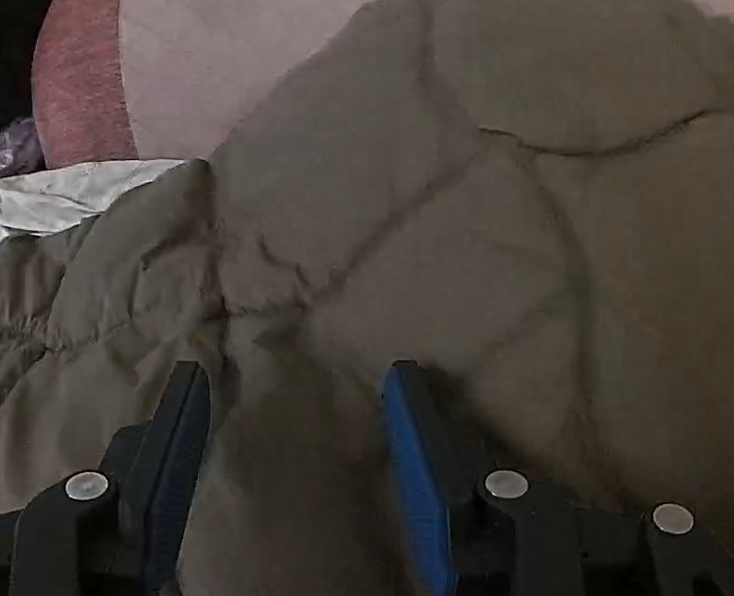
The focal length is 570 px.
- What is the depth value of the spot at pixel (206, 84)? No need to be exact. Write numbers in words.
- Three hundred eighty-one millimetres.
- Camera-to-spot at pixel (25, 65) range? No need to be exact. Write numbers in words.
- Four hundred twenty-nine millimetres.
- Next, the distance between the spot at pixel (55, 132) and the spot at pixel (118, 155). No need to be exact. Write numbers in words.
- Seventy-one millimetres.
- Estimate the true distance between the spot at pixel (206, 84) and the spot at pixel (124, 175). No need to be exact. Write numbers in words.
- Ninety-four millimetres.
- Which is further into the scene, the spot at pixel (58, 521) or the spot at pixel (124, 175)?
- The spot at pixel (124, 175).
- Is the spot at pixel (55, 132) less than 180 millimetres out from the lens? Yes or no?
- No.
